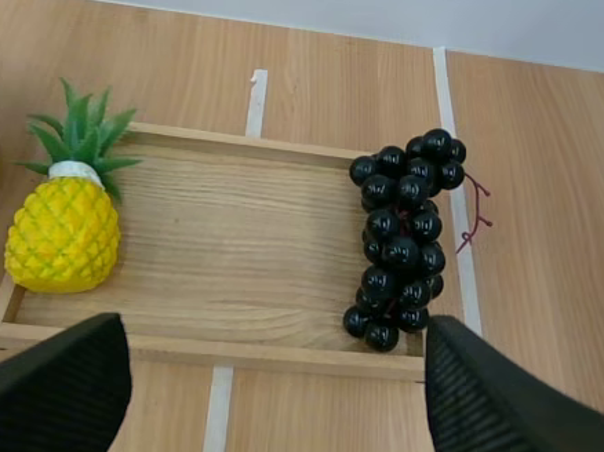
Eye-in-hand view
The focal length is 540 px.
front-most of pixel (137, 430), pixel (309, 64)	pixel (137, 430)
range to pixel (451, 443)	0.096 m
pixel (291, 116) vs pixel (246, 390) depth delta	0.106 m
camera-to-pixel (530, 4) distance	0.448 m
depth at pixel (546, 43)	0.486 m
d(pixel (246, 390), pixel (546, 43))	0.413 m
